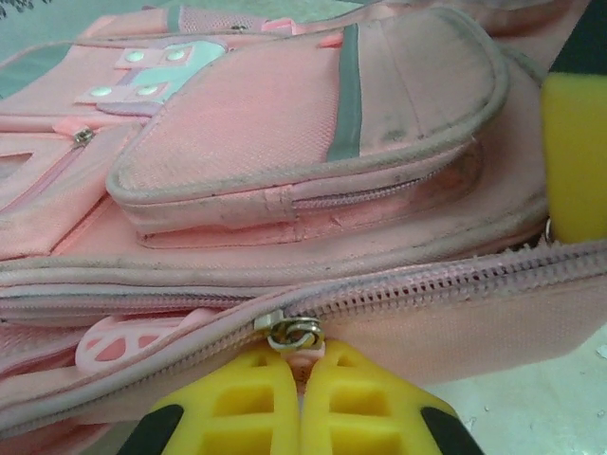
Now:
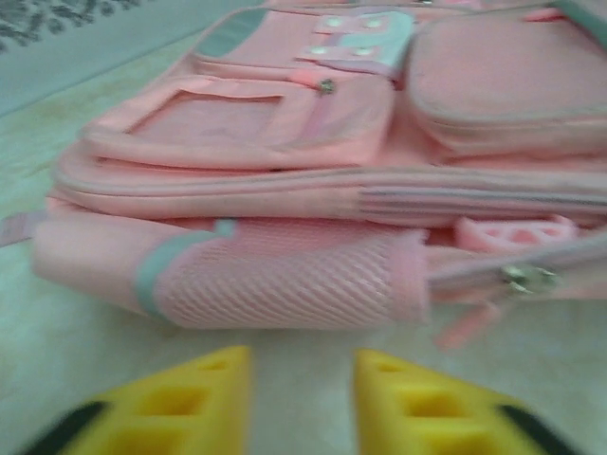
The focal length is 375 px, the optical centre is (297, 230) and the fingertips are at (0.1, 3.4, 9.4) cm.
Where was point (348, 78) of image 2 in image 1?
[115, 125]
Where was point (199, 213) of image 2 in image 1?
out of view
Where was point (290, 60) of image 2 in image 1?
[68, 105]
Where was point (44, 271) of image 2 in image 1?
out of view
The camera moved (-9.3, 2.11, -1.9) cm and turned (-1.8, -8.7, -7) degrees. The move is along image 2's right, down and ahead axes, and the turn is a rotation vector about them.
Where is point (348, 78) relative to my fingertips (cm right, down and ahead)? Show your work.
Same point in image 1: (115, 125)
Lens distortion: small
With the camera's turn undone = (115, 125) rotated by (1.8, 8.7, 7) degrees = (193, 101)
Shift in x = 193 - 348 = -155 px
Pixels from centre = 193 - 297 = -104 px
Depth = (focal length × move right - pixels from centre × move ahead) / shift = (375 × (-9.3) - (-104) × (-1.9)) / (-155) = (-3487.5 - 197.6) / (-155) = -3685.1 / (-155) = 23.8 cm
Right of the camera ≈ 3.3 cm
Down from the camera ≈ -9.8 cm
From the fingertips = (right, down, depth) - fingertips = (3.3, -9.8, 23.8) - (0.1, 3.4, 9.4) = (3.2, -13.2, 14.4) cm
Between the fingers? no
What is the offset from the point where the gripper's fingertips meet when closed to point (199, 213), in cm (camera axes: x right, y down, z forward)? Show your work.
Same point in image 1: out of view, so can't triangulate
Estimated depth ≈ 16.0 cm
Right of the camera = (x - centre x) × depth / focal length = (199 - 297) × 16.0 / 375 = -4.2 cm
Down from the camera = (y - centre y) × depth / focal length = (213 - 230) × 16.0 / 375 = -0.7 cm
From the fingertips = (right, down, depth) - fingertips = (-4.2, -0.7, 16.0) - (0.1, 3.4, 9.4) = (-4.3, -4.1, 6.6) cm
Between the fingers? no
